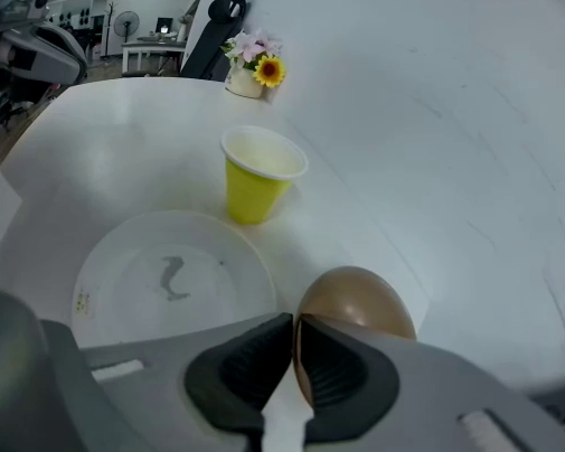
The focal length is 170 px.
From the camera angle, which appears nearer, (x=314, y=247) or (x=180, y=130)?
(x=314, y=247)

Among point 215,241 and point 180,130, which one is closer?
point 215,241

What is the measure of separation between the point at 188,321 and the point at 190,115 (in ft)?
1.130

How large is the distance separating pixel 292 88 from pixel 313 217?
0.391m

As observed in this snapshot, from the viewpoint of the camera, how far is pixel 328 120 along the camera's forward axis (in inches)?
12.70

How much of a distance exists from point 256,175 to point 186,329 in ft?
0.421

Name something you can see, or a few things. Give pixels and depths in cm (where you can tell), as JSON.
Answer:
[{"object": "plate", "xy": [168, 275], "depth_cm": 12.2}, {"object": "bowl", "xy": [359, 297]}]

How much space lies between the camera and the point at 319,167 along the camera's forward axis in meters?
0.320

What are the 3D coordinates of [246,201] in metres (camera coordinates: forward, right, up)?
(0.156, -0.033, 0.022)

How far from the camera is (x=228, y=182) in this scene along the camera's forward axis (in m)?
0.151

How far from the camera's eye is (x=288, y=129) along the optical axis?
0.382 meters

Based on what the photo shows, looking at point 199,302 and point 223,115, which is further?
point 223,115

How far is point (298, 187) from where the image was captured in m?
0.257

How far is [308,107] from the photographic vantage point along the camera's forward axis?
0.358 metres

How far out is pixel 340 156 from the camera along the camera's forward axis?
32.0 cm

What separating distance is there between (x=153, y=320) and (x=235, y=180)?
128 mm

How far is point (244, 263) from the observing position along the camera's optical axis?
0.491 ft

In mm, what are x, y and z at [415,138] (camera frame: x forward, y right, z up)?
(198, 202, 138)
